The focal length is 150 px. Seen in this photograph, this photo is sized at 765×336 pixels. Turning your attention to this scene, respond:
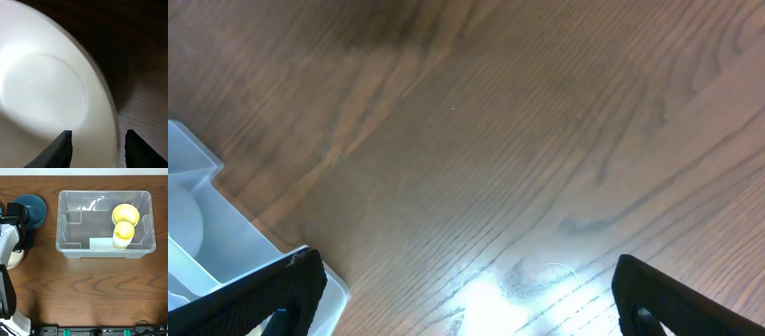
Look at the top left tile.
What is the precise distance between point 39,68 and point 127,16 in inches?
3.95

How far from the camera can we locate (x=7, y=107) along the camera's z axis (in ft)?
0.617

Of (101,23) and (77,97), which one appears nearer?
(101,23)

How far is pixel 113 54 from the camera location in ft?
0.466

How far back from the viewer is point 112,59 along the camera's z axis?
0.143 metres

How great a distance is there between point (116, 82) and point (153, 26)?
60mm

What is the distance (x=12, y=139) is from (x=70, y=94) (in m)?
0.090

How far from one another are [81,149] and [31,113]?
75 millimetres

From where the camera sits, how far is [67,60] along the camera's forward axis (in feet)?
0.495

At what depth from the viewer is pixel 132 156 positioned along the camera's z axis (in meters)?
0.074

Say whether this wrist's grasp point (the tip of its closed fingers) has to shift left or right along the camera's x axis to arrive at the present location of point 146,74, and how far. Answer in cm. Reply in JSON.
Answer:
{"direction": "right", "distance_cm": 5.2}

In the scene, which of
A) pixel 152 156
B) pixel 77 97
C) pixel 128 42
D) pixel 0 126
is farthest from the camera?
pixel 0 126

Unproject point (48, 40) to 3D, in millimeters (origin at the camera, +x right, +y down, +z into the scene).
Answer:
(-33, -41, 146)

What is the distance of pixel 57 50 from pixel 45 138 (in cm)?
10.6

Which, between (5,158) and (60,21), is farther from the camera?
(5,158)

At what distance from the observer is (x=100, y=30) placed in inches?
5.50

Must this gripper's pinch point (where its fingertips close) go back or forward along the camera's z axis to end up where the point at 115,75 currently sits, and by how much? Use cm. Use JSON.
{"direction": "forward", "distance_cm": 5.2}

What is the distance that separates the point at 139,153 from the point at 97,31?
11.1 centimetres

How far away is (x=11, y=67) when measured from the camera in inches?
6.76

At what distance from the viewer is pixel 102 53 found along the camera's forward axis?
0.474 feet

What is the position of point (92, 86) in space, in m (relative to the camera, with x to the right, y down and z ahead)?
(0.008, 0.002, 0.148)

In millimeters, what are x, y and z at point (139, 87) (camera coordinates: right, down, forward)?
(54, 4, 143)

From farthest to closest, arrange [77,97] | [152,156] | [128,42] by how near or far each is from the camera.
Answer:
1. [77,97]
2. [128,42]
3. [152,156]

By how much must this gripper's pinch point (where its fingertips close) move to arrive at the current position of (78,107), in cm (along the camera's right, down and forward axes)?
(-1.2, -0.9, 6.8)

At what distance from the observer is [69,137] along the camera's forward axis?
0.304 ft

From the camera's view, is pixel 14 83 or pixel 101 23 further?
pixel 14 83

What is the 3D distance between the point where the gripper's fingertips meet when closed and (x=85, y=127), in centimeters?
6.6
